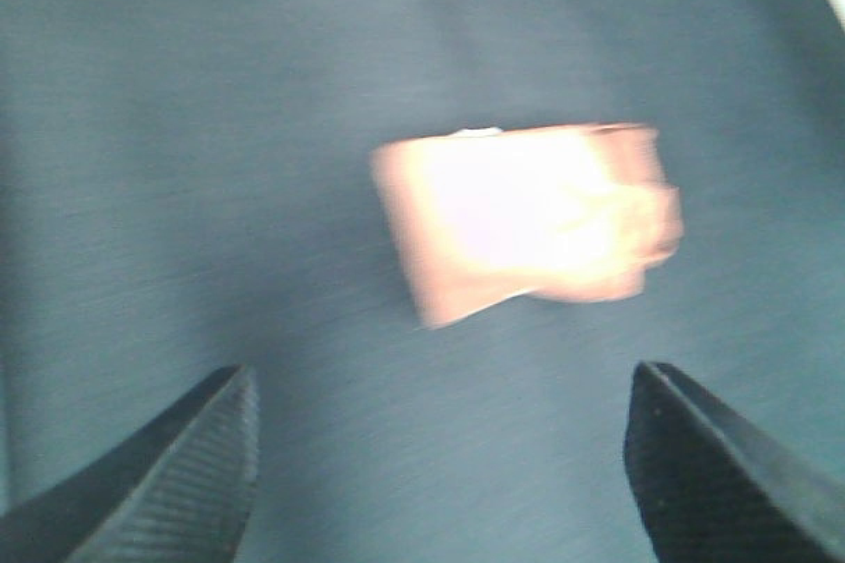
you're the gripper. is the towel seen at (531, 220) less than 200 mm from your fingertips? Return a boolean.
False
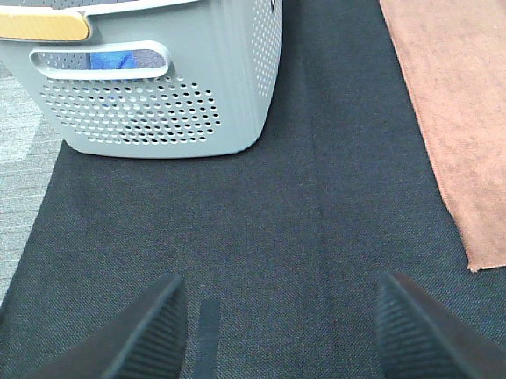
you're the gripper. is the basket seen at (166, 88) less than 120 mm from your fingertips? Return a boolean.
False
